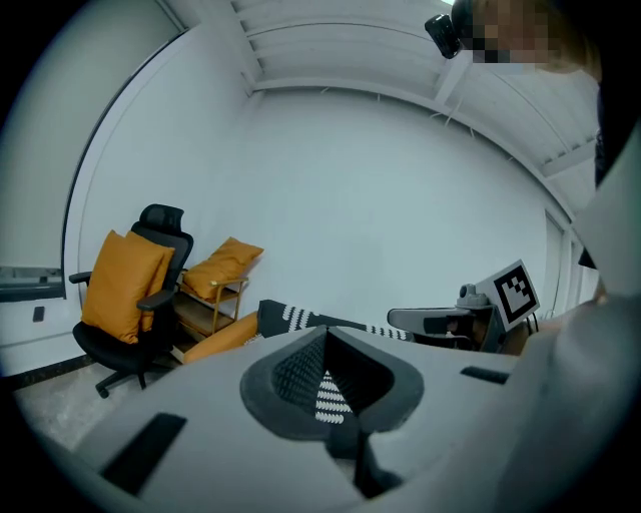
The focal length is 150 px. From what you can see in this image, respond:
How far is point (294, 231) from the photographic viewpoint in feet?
3.53

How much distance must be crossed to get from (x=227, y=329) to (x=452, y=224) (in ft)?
5.63

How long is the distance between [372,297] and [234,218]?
1216 mm

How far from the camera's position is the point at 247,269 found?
109.0cm

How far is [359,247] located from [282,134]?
1203 mm

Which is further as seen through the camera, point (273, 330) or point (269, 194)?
point (269, 194)

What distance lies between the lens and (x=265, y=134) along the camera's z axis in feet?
3.75

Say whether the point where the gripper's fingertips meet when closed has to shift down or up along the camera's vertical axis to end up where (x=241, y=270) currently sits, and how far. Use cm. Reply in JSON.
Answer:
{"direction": "down", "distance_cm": 4.7}

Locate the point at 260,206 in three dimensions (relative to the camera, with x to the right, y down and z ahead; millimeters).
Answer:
(-480, -372, 1105)

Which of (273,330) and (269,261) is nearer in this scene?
(273,330)

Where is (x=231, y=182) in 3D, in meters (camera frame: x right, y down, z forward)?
(-0.790, -0.626, 1.135)

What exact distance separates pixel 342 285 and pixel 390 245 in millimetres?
438

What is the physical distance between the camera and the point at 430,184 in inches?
39.95

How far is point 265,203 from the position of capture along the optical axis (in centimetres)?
110.3

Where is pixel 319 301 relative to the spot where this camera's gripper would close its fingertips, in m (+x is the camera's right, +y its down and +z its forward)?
(-0.025, 0.274, 0.924)

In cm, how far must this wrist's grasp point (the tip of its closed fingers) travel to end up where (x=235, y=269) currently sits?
93.3

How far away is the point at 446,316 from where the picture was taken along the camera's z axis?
13.5cm

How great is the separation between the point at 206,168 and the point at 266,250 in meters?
0.94

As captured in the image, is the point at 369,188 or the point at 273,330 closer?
the point at 273,330

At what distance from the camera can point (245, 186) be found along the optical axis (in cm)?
112.4

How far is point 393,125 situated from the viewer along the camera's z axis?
1062mm

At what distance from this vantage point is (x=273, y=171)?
1.11 m

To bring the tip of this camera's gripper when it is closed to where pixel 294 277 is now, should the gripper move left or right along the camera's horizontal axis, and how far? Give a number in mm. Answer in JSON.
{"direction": "left", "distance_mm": 203}

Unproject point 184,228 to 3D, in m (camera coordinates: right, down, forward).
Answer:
(-1.140, -0.212, 0.991)

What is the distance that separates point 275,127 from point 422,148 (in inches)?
52.90
